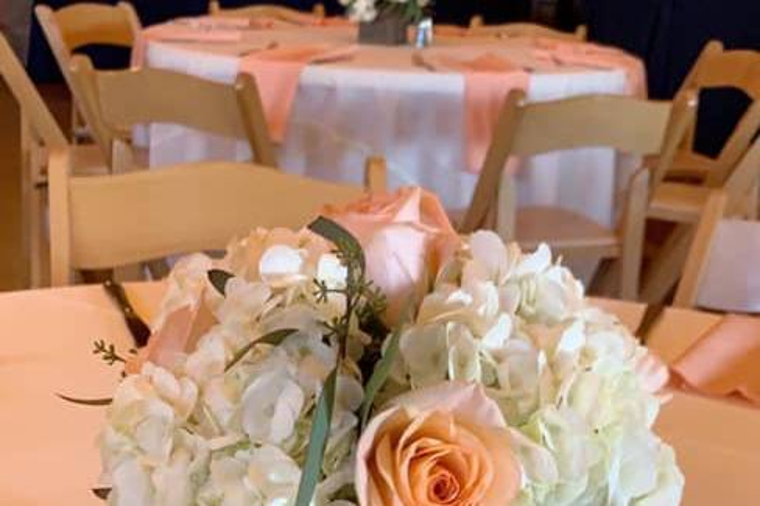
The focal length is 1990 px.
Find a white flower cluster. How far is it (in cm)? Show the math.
Position in the image: (544, 375)
Edges: (444, 270), (665, 503)
Apparent size = sqrt((665 - 444)**2 + (503 - 270)**2) = 321 px
Physical size ~ 15.4 cm
Depth = focal length * physical size / apparent size = 1990 * 15.4 / 321 = 95.5 cm
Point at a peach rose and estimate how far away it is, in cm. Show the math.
Position in the image: (438, 452)
Edges: (357, 460), (511, 444)
Apparent size = sqrt((511 - 357)**2 + (460 - 444)**2) = 155 px
Physical size ~ 7.2 cm
Depth = focal length * physical size / apparent size = 1990 * 7.2 / 155 = 92.4 cm
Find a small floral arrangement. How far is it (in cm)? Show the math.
Position in the image: (383, 375)
Edges: (103, 347), (659, 380)
Apparent size = sqrt((659 - 103)**2 + (380 - 347)**2) = 557 px
Physical size ~ 26.5 cm
Depth = focal length * physical size / apparent size = 1990 * 26.5 / 557 = 94.7 cm
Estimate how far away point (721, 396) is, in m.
1.352
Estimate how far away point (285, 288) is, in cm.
96.8
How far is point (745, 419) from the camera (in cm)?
131.5
